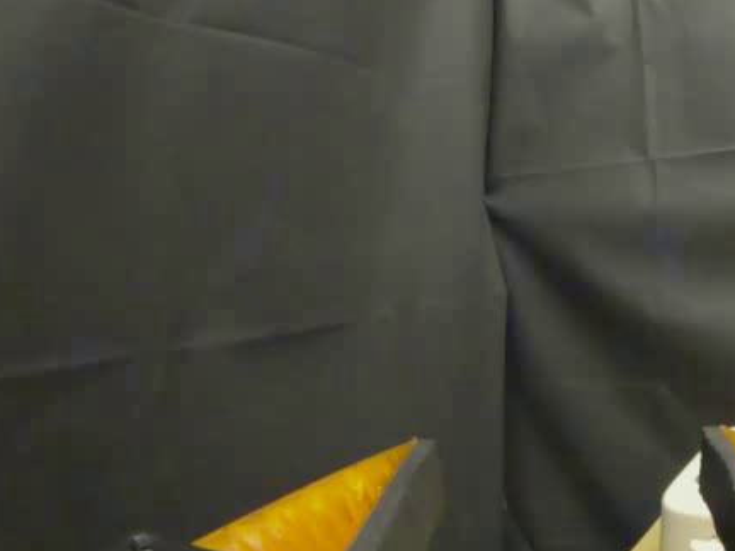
Of the spot at pixel x=203, y=90 and the spot at pixel x=664, y=58, the more remote from the camera is the spot at pixel x=664, y=58.
A string stretched from the spot at pixel x=647, y=354 to the spot at pixel x=444, y=14 would measure 71 centimetres.
The spot at pixel x=609, y=131 appears at a camera distance of 74 centimetres.
Seen from the camera, the spot at pixel x=347, y=12 lies at a depth of 68 centimetres.
From the viewpoint of this photo, the spot at pixel x=444, y=14 is 80 centimetres away.
The spot at pixel x=693, y=408 has a depth from the camera of 68 centimetres.
The spot at pixel x=647, y=354 sits 72 centimetres from the camera.
